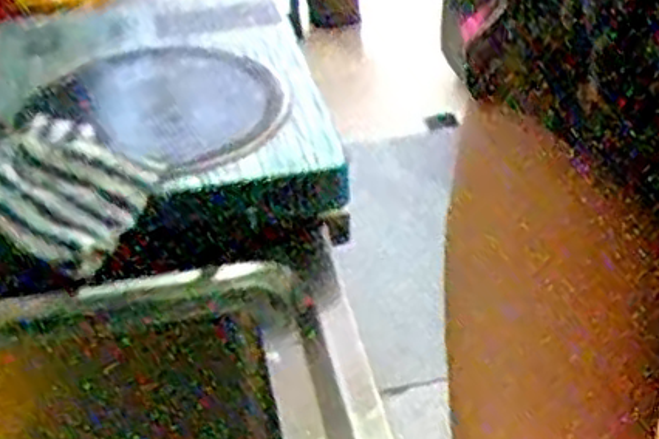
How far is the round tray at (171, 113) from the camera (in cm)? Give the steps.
Edges: (24, 117), (271, 72)
Real size ≈ 20.3 cm
Size in the image = sqrt((271 - 24)^2 + (117 - 72)^2) = 251 px
Focal length ≈ 930 px
Distance = focal length * real size / size in the image = 930 * 20.3 / 251 = 75.2 cm
